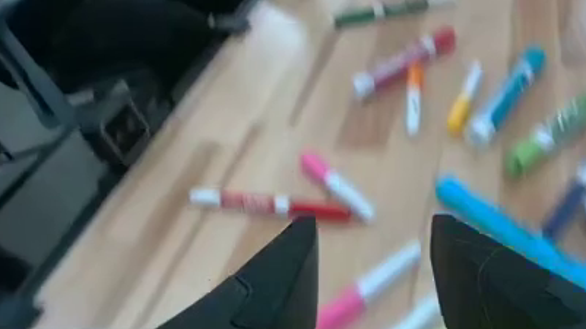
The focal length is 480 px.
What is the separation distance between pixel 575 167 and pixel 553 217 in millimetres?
53

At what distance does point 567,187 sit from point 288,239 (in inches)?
10.89

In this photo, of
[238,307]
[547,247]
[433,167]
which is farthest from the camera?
[433,167]

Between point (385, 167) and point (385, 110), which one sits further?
point (385, 110)

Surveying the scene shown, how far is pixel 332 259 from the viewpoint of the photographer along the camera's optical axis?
0.31 meters

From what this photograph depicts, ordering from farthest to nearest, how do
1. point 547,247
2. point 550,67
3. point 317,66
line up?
1. point 317,66
2. point 550,67
3. point 547,247

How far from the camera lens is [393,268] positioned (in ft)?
0.95

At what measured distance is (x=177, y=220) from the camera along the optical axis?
37.9cm

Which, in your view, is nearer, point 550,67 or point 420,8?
point 550,67

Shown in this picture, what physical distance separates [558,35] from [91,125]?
42.2 cm

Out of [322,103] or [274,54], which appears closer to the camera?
[322,103]

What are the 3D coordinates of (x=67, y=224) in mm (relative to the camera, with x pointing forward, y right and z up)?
(410, -186, -50)

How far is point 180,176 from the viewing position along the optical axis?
0.42 m

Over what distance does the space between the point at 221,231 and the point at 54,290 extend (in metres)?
0.13

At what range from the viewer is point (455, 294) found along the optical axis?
0.09 meters

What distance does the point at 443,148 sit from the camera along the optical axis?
1.162ft

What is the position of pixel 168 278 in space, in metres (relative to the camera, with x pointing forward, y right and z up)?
(0.340, -0.086, -0.079)

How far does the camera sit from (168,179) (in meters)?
0.42

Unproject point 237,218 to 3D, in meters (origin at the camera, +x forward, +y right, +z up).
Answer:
(0.362, -0.041, -0.040)

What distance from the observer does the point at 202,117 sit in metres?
0.47

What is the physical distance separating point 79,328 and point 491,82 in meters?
0.37

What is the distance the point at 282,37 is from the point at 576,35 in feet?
0.99

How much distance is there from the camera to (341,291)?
11.56 inches
